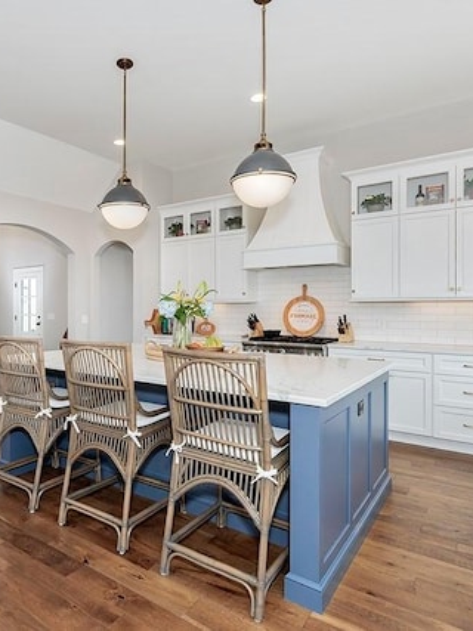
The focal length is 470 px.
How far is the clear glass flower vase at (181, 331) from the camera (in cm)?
297.9
